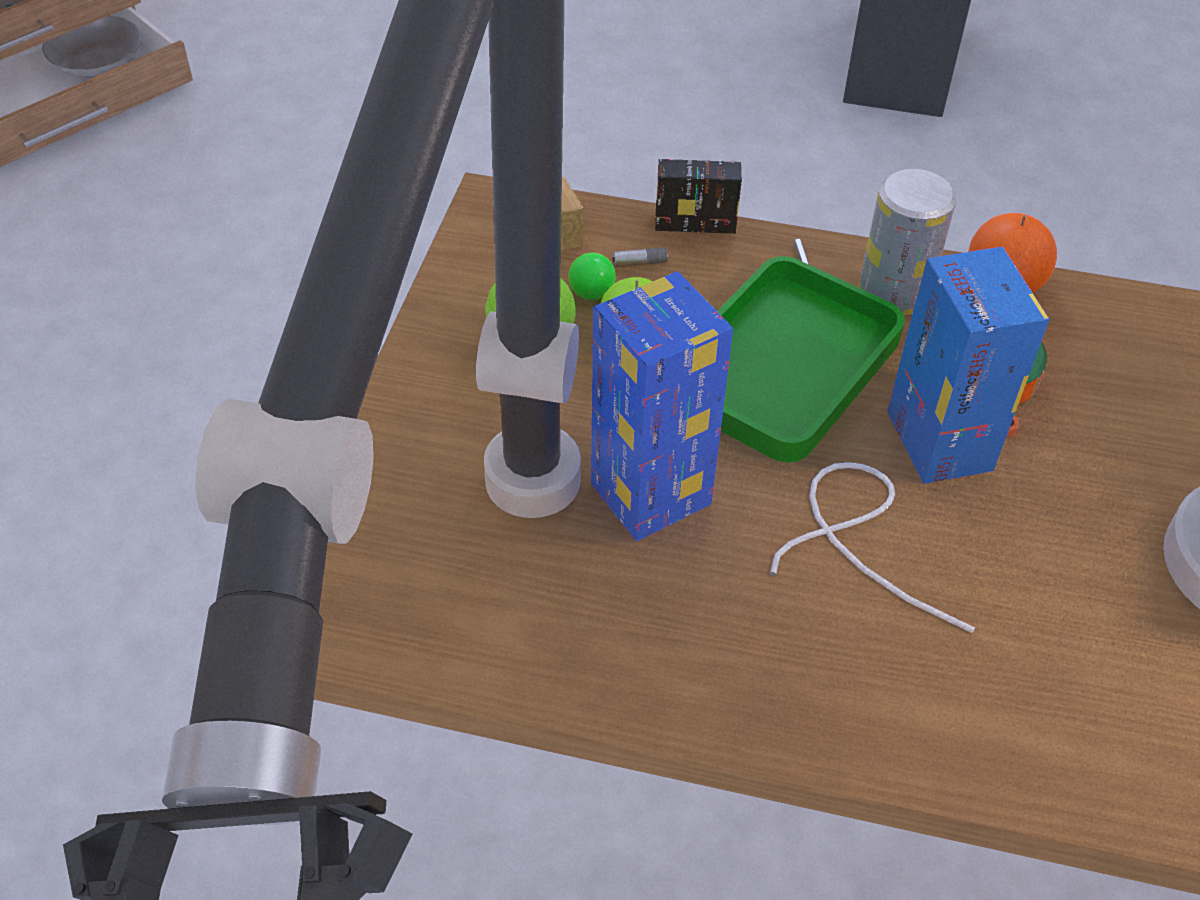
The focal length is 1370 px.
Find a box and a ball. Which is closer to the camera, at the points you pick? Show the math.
Box: at (657, 402), depth ≈ 95.9 cm
Ball: at (591, 276), depth ≈ 122.1 cm
Compare the depths: 95.9 < 122.1
Closer: box
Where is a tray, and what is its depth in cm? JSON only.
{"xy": [800, 355], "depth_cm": 120.7}
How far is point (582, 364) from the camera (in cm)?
120.0
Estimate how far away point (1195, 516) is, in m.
1.05
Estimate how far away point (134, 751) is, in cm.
176.0
